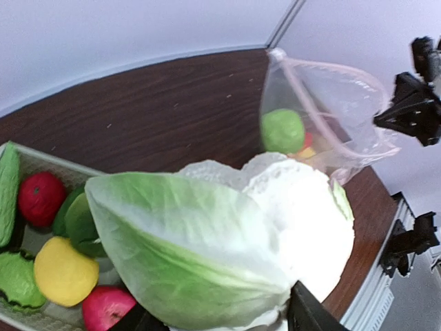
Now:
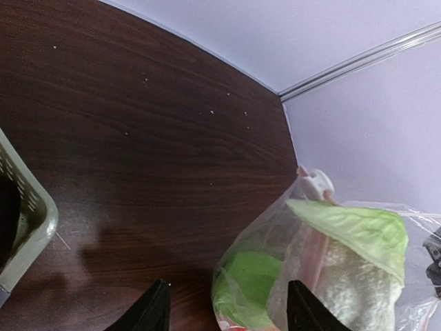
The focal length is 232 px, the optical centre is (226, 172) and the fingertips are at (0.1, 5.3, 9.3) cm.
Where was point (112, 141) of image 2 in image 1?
[185, 154]
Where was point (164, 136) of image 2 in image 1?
[211, 132]
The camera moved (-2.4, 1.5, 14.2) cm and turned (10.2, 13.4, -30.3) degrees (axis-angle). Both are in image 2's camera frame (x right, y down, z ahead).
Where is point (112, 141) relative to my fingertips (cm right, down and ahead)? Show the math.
Same point in image 1: (185, 154)
Lens distortion: too large to triangulate
Estimated depth ≈ 24.9 cm
Right of the camera ≈ -13.4 cm
Down from the camera ≈ -3.7 cm
From the fingertips = (right, down, depth) − fingertips = (-13.4, -3.7, 24.9) − (0.1, 5.3, 9.3) = (-13.5, -9.0, 15.6) cm
Would closing now pinch that exact spot? no
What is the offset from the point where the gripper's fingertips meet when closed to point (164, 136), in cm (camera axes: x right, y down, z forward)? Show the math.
Same point in image 1: (211, 132)
Lens distortion: small
Corrected for the turn = (211, 132) rotated by (-10.2, -13.4, 30.3) degrees = (170, 155)
Parallax in y = 155 − 136 = 19 px
Pixels from centre = 155 − 172 = -17 px
Depth = (focal length × move down − pixels from centre × move ahead) ÷ parallax = (232 × 1.5 − (-17) × 14.2) ÷ 19 = (348 − (-241.4)) ÷ 19 = 589.4 ÷ 19 = 31.0 cm
Right of the camera ≈ -8.6 cm
Down from the camera ≈ -4.9 cm
From the fingertips = (right, down, depth) − fingertips = (-8.6, -4.9, 31.0) − (0.1, 5.3, 9.3) = (-8.7, -10.2, 21.7) cm
Would closing now pinch that exact spot? no
